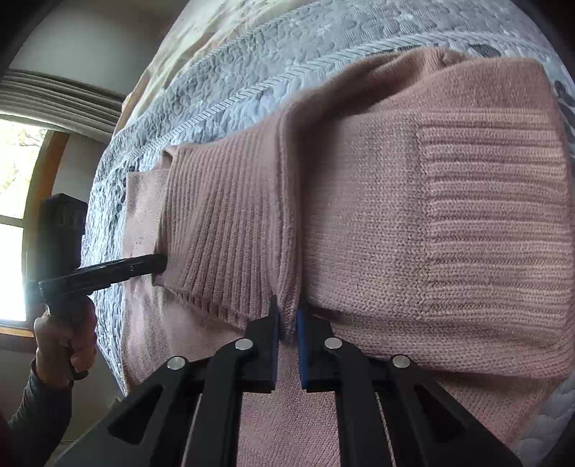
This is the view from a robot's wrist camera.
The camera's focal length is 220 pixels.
distance from camera to pixel x=406, y=272? Reply in plain English. It's about 8.2 cm away.
What's the distance to pixel x=151, y=232 from the camera position? Reply in plain English. Around 23.6 cm.
Identify the one closer to the camera: pixel x=321, y=181 or pixel x=132, y=350. Reply in plain English. Pixel x=321, y=181 sits closer.
Which would the camera see as farther away: pixel x=286, y=91 or pixel x=432, y=311? Reply in plain English. That's pixel x=286, y=91.
Pixel x=197, y=381: less than 15 cm from camera? (yes/no) yes
Estimate the distance that separates pixel x=406, y=272 and pixel x=197, y=381. Reply in plain English. Looks like 9.1 cm.
dist pixel x=132, y=350 to pixel x=321, y=181? Reply in plain English. 33.0 cm
Length of the straight line joining pixel x=151, y=232 and pixel x=286, y=91? Reply in plain English. Roughly 22.1 cm.
